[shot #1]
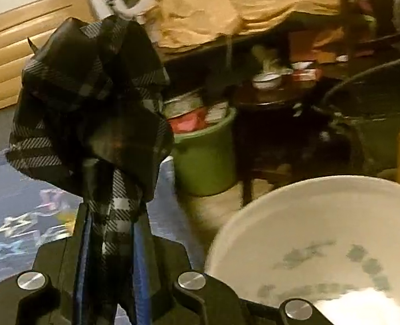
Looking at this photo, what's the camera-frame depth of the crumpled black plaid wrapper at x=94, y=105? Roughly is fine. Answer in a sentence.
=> As far as I can tell, the crumpled black plaid wrapper at x=94, y=105 is 4 inches from the camera.
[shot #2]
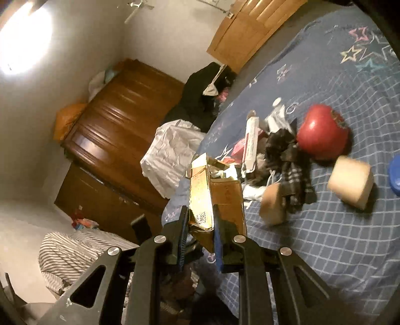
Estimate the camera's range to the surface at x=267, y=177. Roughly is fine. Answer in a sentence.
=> The depth at the surface at x=267, y=177 is 10 inches.
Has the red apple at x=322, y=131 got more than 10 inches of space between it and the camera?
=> nope
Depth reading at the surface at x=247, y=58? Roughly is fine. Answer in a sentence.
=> The surface at x=247, y=58 is at a depth of 56 inches.
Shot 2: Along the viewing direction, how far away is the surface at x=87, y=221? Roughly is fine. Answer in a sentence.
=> Looking through the camera, the surface at x=87, y=221 is about 78 inches away.
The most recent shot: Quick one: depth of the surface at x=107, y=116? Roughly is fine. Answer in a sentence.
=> Relative to the camera, the surface at x=107, y=116 sits at a depth of 72 inches.
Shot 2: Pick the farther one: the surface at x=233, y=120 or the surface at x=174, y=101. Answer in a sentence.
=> Of the surface at x=233, y=120 and the surface at x=174, y=101, the camera is farther from the surface at x=174, y=101.
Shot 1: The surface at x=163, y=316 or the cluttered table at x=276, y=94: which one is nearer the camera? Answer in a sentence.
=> The nearer to the camera, of the surface at x=163, y=316 and the cluttered table at x=276, y=94, is the surface at x=163, y=316.
